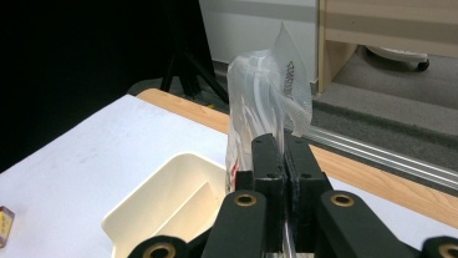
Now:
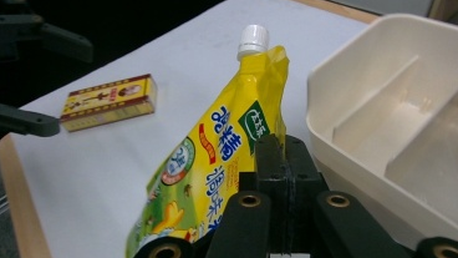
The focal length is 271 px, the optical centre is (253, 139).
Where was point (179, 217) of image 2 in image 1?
out of view
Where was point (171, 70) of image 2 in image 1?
[33, 194]
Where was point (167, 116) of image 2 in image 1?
[16, 249]
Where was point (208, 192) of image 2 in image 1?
out of view
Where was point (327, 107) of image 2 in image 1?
[141, 233]
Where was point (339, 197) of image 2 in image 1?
on the gripper
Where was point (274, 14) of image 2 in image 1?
[140, 122]
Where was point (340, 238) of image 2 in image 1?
on the gripper
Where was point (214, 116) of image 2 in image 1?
out of view
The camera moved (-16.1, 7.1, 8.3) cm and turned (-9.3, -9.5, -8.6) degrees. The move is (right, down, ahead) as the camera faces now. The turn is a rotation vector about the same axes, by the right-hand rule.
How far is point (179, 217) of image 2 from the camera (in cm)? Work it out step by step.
Match in image 1: out of view, so can't triangulate
Estimated depth: about 17.7 cm
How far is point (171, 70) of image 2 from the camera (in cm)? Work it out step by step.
Match in image 1: (33, 194)
Lens distortion: small
Corrected for the turn = (33, 194) rotated by (9.3, 9.5, 8.6) degrees = (99, 120)
Parallax in x = 99 - 171 = -72 px
Pixels from centre = 99 - 253 = -154 px
Depth = (focal length * move right - pixels from centre * move ahead) / parallax = (271 * (-16.1) - (-154) * 8.3) / (-72) = (-4363.1 - (-1278.2)) / (-72) = -3084.9 / (-72) = 42.8 cm
